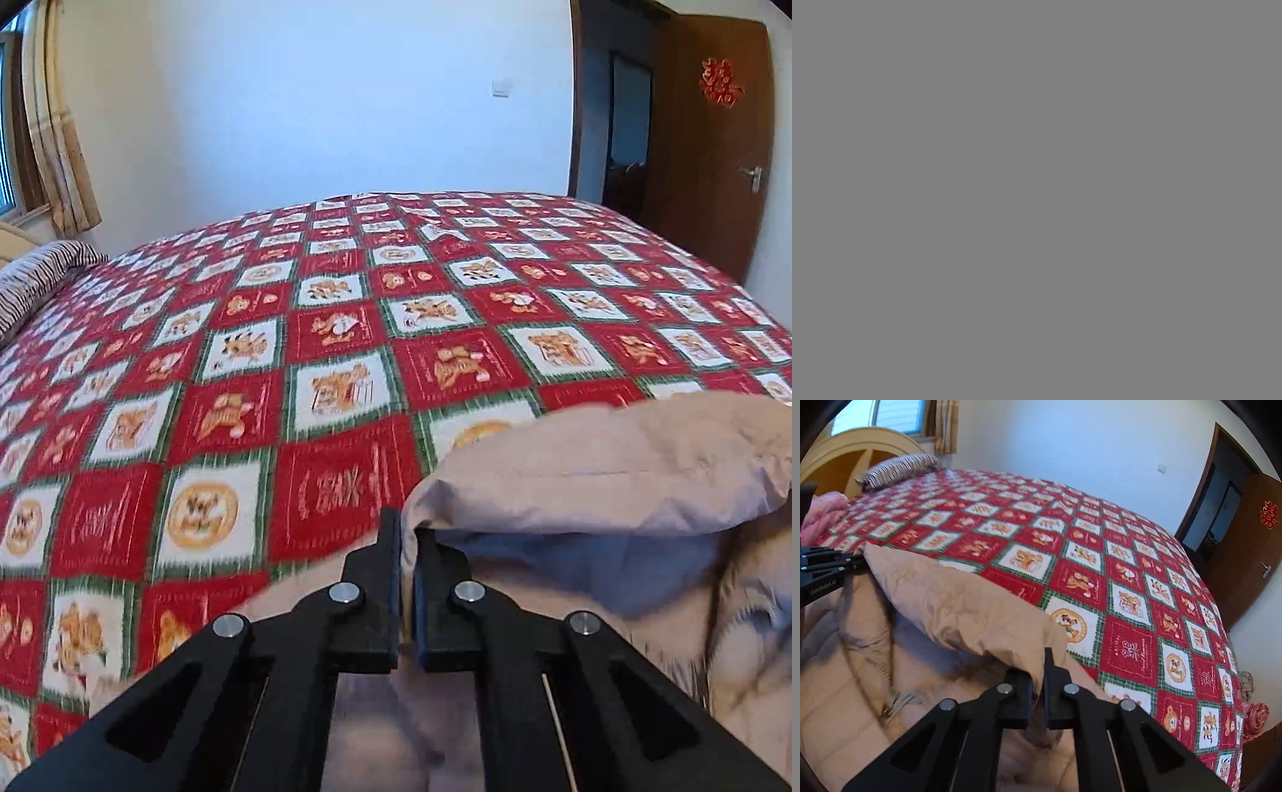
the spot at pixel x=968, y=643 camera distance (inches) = 4.1
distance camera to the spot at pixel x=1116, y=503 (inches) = 59.8
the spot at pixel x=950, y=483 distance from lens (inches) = 25.4
